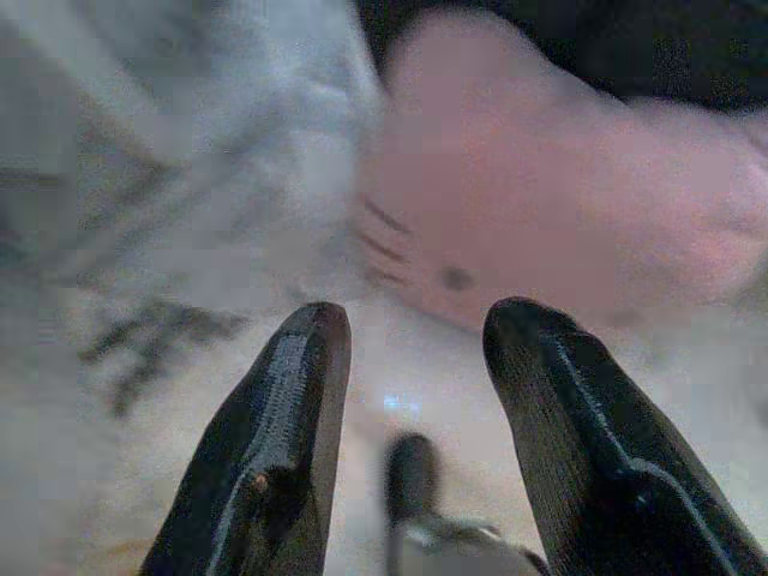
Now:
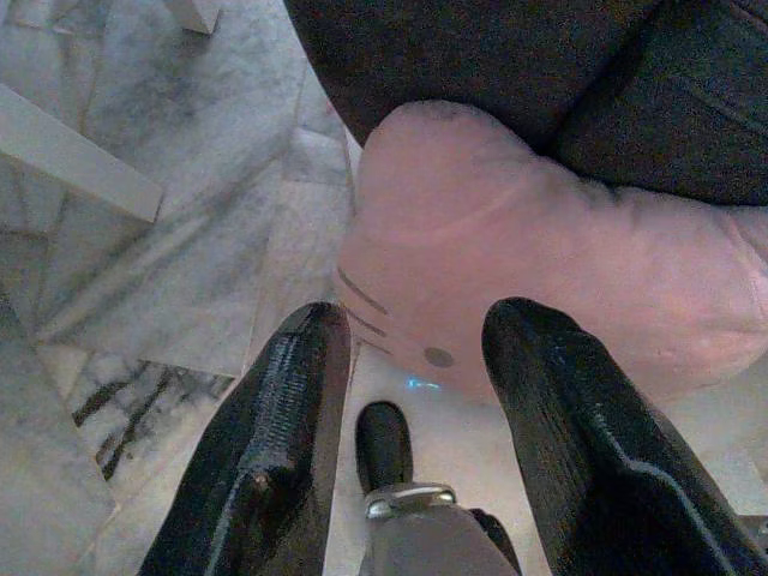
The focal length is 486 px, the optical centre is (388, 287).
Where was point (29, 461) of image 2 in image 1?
[40, 401]
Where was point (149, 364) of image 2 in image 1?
[162, 305]
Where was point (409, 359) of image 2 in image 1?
[425, 286]
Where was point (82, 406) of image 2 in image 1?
[94, 345]
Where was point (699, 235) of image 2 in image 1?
[704, 137]
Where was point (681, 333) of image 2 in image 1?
[687, 232]
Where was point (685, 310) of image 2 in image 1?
[692, 208]
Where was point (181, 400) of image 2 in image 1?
[194, 340]
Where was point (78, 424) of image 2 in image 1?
[91, 362]
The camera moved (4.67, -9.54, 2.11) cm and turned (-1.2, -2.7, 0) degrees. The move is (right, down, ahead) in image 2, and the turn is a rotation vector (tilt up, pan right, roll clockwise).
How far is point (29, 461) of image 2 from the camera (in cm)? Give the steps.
In image 1: (40, 401)
Lens distortion: small
Corrected for the turn = (40, 401) rotated by (1.2, 2.7, 0) degrees = (75, 387)
Shift in y = 387 - 461 = -74 px
Pixels from centre = 387 - 287 = 100 px
Depth = (focal length * move down - pixels from centre * move ahead) / shift = (486 * (-9.54) - 100 * 2.11) / (-74) = (-4636.44 - 211) / (-74) = -4847.44 / (-74) = 65.5 cm
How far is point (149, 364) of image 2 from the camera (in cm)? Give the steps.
In image 1: (162, 305)
Lens distortion: small
Corrected for the turn = (162, 305) rotated by (1.2, 2.7, 0) degrees = (189, 295)
Shift in y = 295 - 364 = -69 px
Pixels from centre = 295 - 287 = 8 px
Depth = (focal length * move down - pixels from centre * move ahead) / shift = (486 * (-9.54) - 8 * 2.11) / (-69) = (-4636.44 - 16.88) / (-69) = -4653.32 / (-69) = 67.4 cm
